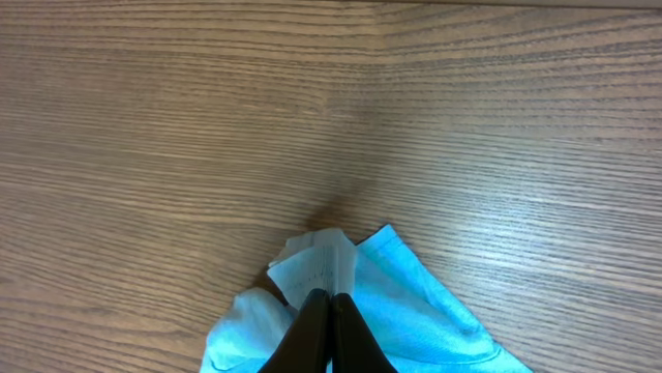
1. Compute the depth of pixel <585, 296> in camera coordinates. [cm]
roughly 19.3 centimetres
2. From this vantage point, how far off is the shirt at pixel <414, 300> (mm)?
roughly 209 millimetres
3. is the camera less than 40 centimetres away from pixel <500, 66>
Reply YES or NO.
YES
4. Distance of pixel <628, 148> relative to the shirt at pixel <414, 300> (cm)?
roughly 15.4 centimetres
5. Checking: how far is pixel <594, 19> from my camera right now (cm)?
roughly 20.3 centimetres
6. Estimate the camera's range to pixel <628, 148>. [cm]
roughly 19.5 centimetres
